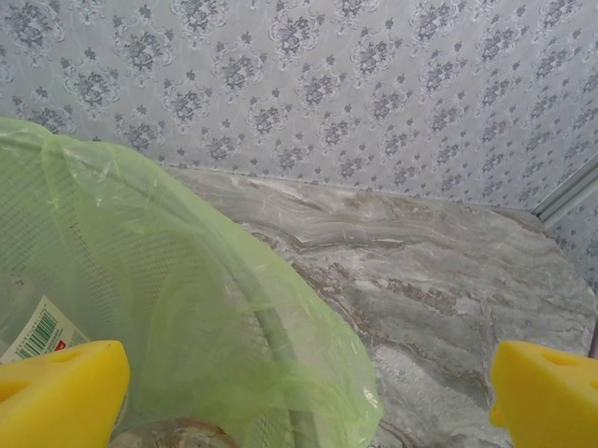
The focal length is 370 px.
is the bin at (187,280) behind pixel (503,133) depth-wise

nope

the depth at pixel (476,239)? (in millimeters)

705 mm

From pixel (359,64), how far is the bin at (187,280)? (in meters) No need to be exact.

0.45 m

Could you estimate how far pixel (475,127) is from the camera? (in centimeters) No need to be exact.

64 cm

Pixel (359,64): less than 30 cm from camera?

nope

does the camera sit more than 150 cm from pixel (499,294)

nope

